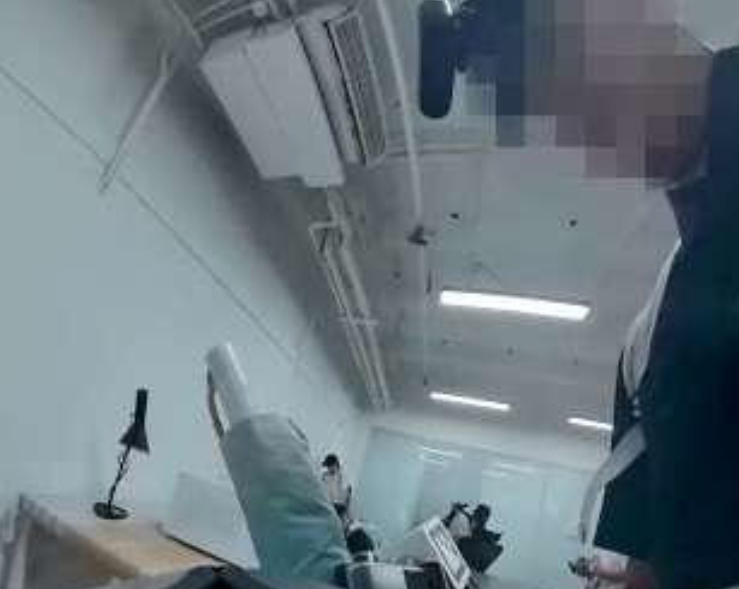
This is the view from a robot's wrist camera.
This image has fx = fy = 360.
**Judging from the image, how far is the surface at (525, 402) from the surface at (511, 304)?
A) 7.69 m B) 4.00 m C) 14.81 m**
B

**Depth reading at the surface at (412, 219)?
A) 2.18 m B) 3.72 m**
B

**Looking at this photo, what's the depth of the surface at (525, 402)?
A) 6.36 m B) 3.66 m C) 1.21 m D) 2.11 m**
A

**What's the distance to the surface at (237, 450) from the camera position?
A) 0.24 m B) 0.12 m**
A

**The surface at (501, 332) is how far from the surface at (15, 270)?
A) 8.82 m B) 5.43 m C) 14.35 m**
B

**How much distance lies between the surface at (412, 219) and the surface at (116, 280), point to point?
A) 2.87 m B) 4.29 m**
A

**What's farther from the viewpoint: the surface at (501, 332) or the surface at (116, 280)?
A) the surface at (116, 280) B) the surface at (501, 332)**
B

